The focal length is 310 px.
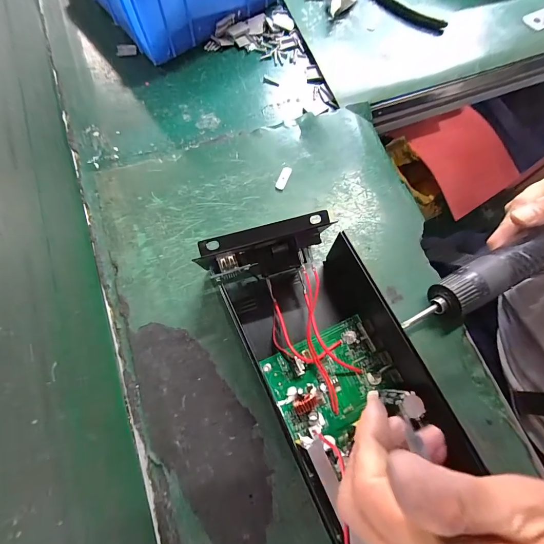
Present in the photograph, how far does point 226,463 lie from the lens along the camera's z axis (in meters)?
0.236

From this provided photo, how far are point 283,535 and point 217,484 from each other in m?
0.058

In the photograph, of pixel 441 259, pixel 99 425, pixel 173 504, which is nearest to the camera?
pixel 173 504

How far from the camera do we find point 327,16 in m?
0.373

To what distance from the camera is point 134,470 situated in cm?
26.2

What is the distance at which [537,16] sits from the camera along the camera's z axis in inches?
14.36

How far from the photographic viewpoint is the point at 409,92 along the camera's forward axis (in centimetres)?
34.1

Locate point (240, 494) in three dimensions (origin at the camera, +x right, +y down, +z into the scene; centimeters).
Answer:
(-2.3, 16.4, 23.1)

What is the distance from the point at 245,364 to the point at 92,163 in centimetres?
25.0

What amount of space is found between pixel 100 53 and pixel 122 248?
0.242 metres

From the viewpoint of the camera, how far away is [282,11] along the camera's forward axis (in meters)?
0.383

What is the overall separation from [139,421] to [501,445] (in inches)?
10.95

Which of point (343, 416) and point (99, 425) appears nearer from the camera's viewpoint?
point (343, 416)

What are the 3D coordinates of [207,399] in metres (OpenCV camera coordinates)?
(-0.052, 0.102, 0.251)

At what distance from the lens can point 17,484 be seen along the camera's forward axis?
240 millimetres

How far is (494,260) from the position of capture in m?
0.263

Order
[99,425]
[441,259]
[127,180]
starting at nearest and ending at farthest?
[99,425]
[127,180]
[441,259]

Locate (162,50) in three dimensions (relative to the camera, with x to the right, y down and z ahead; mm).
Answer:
(-119, -242, 342)

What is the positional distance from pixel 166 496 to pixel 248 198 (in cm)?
25.4

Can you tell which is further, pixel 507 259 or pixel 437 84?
pixel 437 84

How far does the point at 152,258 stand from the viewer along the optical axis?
0.938ft

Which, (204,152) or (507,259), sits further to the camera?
(204,152)

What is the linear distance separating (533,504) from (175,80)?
430 millimetres
